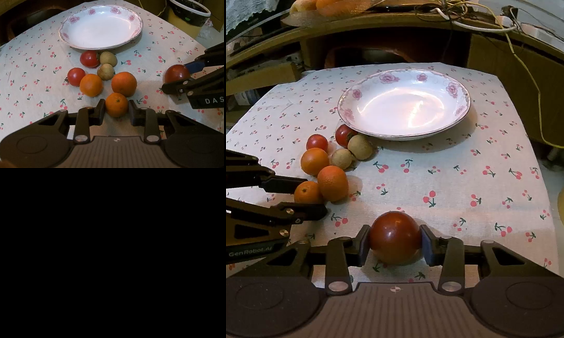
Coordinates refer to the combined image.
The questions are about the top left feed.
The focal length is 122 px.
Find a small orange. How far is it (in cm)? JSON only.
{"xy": [116, 104], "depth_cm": 14.3}
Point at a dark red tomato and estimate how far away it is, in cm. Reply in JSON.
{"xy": [177, 74], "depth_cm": 15.8}
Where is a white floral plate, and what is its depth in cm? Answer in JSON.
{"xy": [137, 25], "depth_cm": 24.6}
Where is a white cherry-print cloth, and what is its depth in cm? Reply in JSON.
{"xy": [26, 75], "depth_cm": 19.7}
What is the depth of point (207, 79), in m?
0.10
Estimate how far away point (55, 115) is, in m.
0.08
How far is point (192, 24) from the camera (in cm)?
50.2
